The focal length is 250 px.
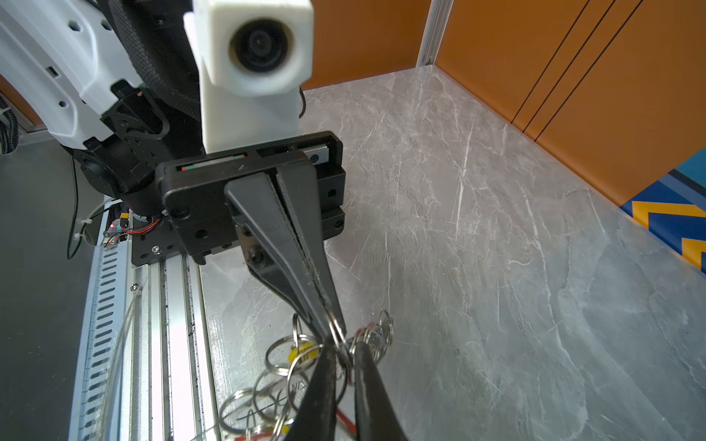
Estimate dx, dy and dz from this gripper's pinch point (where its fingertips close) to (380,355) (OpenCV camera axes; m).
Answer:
(0.022, 0.025, 0.045)

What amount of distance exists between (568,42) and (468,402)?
2.070ft

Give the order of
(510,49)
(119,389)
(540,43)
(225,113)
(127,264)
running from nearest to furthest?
(225,113), (119,389), (127,264), (540,43), (510,49)

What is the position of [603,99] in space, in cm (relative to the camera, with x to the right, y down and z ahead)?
(48.6, -20.0, 46.4)

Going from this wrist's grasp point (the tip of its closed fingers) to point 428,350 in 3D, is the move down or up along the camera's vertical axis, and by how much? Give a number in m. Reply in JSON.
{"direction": "down", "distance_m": 0.111}

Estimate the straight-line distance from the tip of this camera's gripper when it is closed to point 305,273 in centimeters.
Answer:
3.2

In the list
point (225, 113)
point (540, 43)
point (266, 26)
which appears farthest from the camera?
point (540, 43)

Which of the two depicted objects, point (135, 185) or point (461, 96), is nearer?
point (135, 185)

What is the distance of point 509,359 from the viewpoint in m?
0.308

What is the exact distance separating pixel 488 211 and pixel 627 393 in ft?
0.861

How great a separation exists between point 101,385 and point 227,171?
0.331m

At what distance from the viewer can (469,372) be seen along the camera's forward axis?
0.978 feet

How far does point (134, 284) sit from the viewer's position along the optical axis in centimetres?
33.6

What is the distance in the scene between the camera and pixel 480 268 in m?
0.377

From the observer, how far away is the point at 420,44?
30.58 inches

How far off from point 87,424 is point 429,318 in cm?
39.5

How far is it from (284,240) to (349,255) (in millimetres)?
276

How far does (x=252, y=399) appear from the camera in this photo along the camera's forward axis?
0.271 meters

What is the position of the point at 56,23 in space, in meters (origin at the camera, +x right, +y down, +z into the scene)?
(-0.193, -0.119, 0.165)

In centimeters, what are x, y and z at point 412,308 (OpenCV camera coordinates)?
(9.2, 12.2, 33.9)

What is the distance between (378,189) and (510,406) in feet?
1.080

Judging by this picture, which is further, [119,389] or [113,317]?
[113,317]

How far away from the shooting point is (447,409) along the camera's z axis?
0.277 metres

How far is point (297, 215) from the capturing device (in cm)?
11.6

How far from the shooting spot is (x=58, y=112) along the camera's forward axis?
249mm

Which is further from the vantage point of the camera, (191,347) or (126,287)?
(126,287)

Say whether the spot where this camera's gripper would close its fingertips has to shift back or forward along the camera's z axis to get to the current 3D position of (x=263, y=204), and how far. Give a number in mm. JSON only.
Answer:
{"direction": "forward", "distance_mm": 21}
